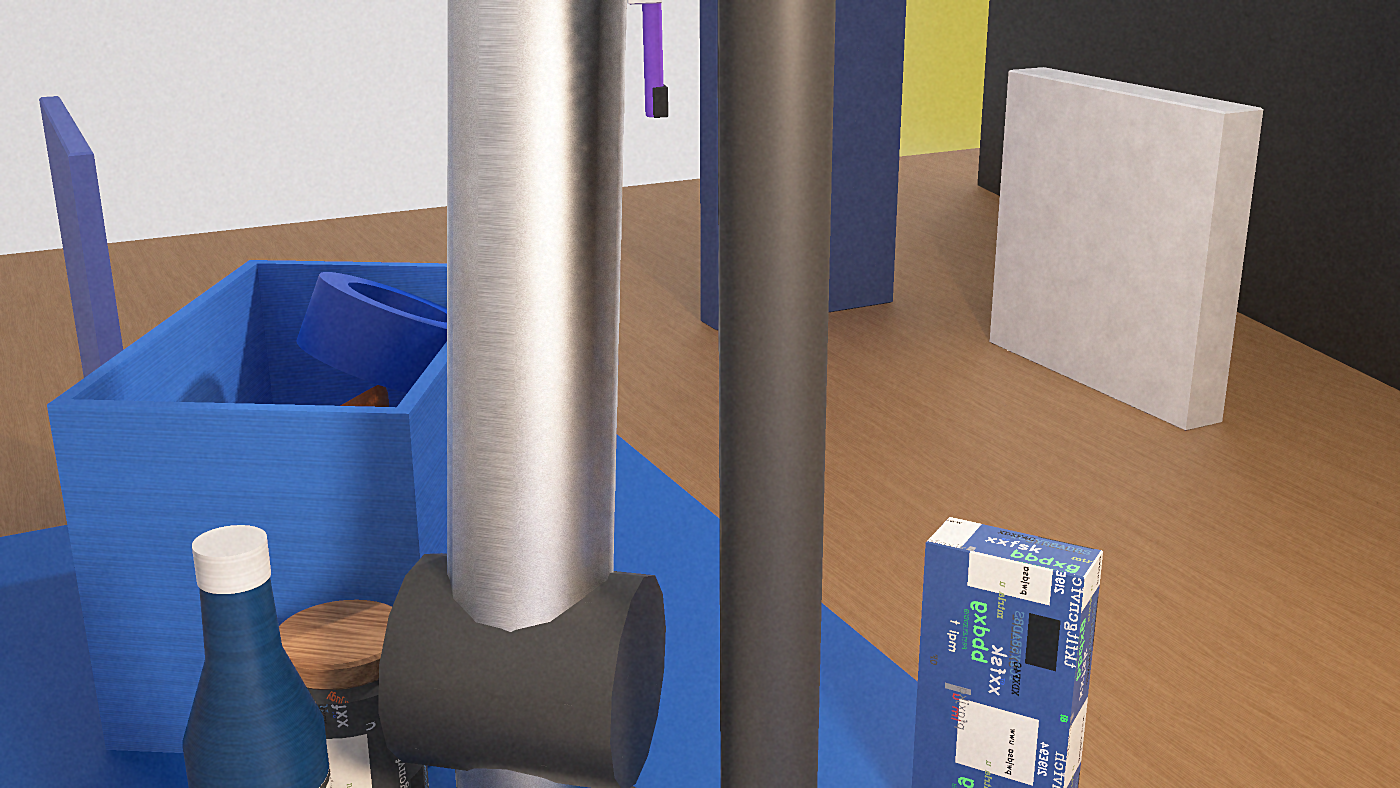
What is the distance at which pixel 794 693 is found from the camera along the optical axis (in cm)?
56.3

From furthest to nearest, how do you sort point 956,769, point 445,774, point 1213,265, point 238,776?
point 1213,265
point 445,774
point 956,769
point 238,776

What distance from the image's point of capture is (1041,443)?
10.631 ft

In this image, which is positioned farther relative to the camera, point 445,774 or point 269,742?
point 445,774

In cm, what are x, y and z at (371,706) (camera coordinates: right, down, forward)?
(-16.8, 16.0, 74.2)

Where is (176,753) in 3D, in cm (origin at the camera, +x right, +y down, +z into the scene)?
(-31.0, 21.3, 85.9)

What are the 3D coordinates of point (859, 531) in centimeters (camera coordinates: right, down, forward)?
(31.1, 26.8, 282.2)

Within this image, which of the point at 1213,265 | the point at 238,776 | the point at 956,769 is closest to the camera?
the point at 238,776

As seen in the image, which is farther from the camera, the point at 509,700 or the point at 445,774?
the point at 445,774

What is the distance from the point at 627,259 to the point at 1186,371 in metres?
2.011

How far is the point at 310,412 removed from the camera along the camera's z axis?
0.776 m

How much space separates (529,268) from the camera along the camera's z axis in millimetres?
621

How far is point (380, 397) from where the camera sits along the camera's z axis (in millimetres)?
940

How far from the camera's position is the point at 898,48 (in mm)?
3994

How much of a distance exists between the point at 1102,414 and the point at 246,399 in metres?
2.685

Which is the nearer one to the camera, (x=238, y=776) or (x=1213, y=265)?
(x=238, y=776)

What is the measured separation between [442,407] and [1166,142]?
2708 mm

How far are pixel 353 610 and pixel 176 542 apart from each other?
114mm

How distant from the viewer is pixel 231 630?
60.2 centimetres

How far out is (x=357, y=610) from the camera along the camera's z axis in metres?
0.784

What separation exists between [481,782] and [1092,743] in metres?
1.654

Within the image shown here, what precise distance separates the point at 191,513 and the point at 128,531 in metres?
0.040

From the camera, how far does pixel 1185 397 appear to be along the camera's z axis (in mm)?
3286
